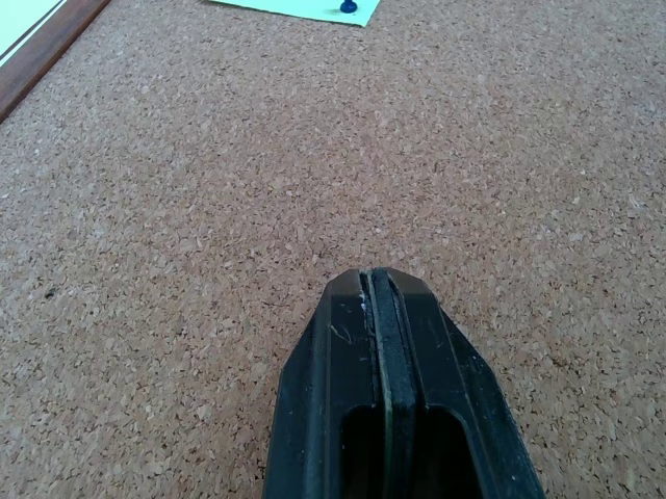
I need the actual distance from the surface at (x=593, y=176) to the surface at (x=439, y=94), not the on-screen one. I need it in inches.
~2.3 inches
depth of the surface at (x=392, y=213)
I need it in inches.
~4.8 inches
The surface at (x=121, y=177) is how far from the camera in inches?
~5.2 inches
How much farther off is the surface at (x=539, y=81) than the surface at (x=189, y=393) in inches?
~2.3 inches
Distance of the surface at (x=400, y=88) from the lens in inches?
~6.0 inches
